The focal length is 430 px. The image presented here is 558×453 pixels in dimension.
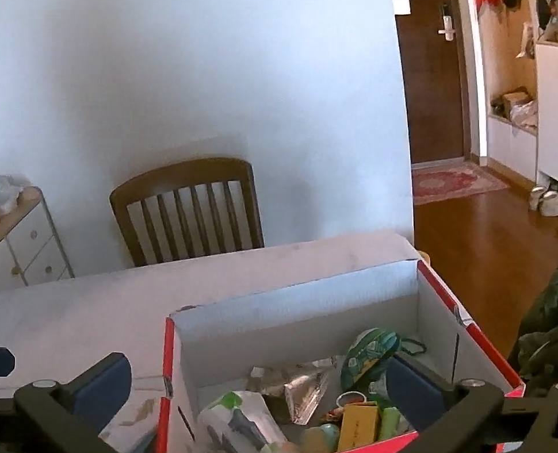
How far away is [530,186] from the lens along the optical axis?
2.426 metres

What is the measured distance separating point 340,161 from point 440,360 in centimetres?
106.9

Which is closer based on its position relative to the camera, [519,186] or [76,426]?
[76,426]

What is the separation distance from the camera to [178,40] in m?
1.216

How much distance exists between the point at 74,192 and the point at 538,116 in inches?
97.18

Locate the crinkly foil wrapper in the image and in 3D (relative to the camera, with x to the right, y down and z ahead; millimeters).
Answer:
[304,390], at (26, 160, 401)

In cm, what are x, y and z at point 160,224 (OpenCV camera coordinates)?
(-38.2, -0.9, 135.6)

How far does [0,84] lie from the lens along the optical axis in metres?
1.184

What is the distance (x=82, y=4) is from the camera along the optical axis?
112.3 centimetres

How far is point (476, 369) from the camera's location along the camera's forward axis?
1.110 ft

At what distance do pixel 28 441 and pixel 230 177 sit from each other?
1.228 metres

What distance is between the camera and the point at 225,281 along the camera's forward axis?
682 mm

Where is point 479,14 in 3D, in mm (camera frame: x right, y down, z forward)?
(1393, -1486, 2490)

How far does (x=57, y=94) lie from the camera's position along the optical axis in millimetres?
1234

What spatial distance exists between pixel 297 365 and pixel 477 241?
6.390 feet

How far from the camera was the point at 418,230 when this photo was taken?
2.301 m

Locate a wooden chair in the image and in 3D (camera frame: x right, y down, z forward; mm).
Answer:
(189, 211), at (-285, -48, 1356)

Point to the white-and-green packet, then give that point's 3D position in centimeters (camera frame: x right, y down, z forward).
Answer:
(247, 424), at (-2.6, 16.3, 32.8)

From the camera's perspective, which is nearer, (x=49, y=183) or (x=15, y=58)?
(x=15, y=58)

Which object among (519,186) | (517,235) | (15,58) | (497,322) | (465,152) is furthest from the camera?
(465,152)
